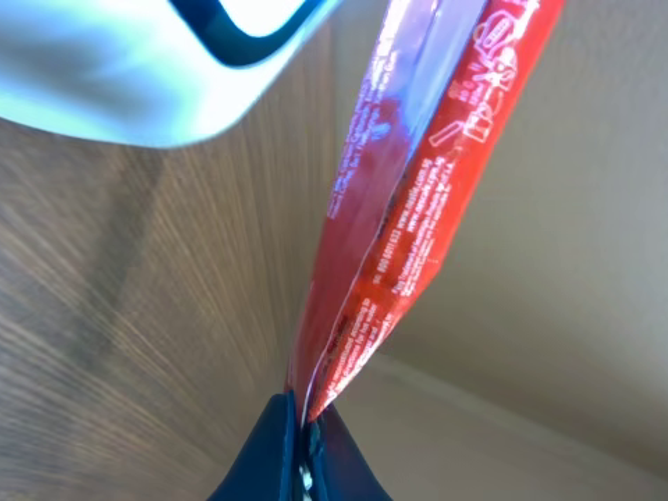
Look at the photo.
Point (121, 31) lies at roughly 6.2 cm from the camera.
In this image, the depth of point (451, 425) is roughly 71.5 cm.
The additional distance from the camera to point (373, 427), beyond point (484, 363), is 10.8 cm.
